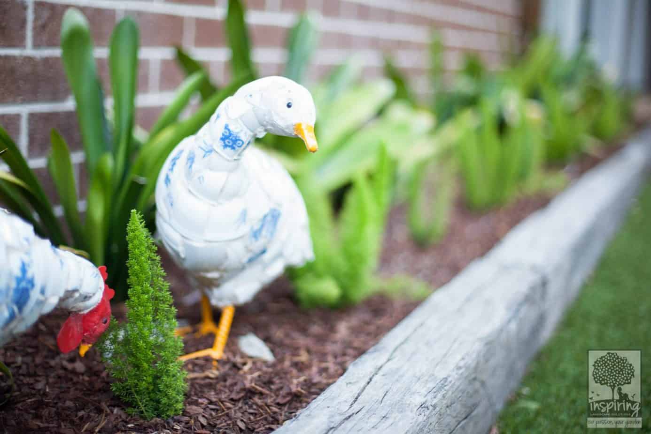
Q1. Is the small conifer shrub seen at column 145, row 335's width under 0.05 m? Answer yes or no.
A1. No.

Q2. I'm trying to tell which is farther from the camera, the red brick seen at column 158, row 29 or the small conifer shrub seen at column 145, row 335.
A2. The red brick is further away.

